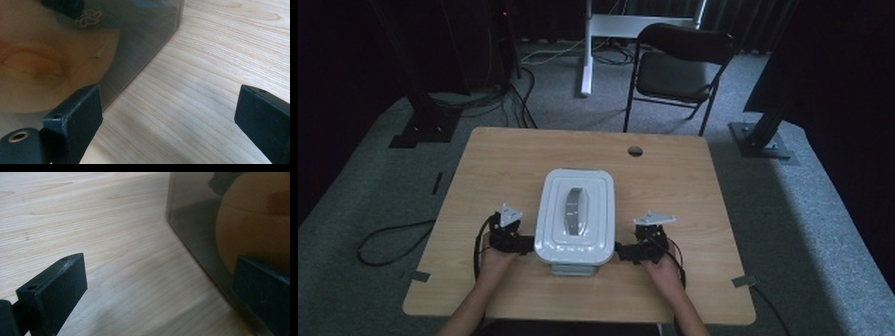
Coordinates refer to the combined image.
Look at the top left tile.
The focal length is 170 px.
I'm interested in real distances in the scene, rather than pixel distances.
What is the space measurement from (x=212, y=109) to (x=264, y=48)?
8.6 cm

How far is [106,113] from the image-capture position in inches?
5.95

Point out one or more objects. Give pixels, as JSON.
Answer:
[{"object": "box wall", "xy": [135, 40]}]

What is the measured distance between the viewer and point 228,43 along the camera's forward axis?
0.554 ft

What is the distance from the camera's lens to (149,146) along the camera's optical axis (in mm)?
130

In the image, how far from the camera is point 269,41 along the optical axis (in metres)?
0.161

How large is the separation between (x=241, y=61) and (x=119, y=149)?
0.136 meters

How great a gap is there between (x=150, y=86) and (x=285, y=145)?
11.0 centimetres

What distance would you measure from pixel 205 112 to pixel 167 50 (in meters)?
0.076

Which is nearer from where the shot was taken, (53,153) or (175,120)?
(53,153)

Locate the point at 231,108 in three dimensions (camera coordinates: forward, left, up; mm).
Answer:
(134, -72, -22)

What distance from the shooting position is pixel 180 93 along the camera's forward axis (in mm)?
149

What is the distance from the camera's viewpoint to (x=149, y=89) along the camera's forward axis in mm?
157

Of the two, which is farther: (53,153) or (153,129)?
(153,129)

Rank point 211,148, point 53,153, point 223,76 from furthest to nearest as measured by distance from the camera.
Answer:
point 223,76
point 211,148
point 53,153

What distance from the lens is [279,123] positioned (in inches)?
2.58

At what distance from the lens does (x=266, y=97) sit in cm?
7.6

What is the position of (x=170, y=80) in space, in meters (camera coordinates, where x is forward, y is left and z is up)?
(0.158, -0.025, 0.002)
